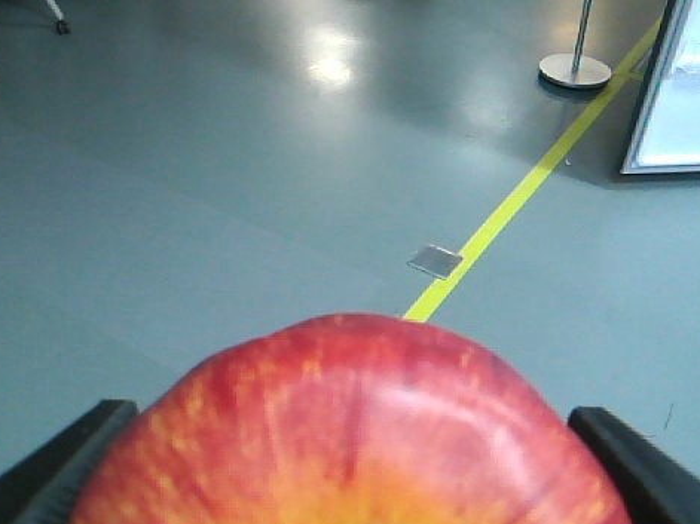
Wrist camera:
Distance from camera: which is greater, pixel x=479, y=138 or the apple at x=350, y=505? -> pixel x=479, y=138
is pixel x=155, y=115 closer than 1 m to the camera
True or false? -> false
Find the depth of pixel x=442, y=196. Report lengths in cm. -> 222.7 cm
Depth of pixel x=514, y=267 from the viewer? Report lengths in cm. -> 196.1 cm
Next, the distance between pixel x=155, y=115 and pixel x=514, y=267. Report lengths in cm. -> 139.0 cm
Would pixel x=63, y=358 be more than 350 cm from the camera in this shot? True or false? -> false
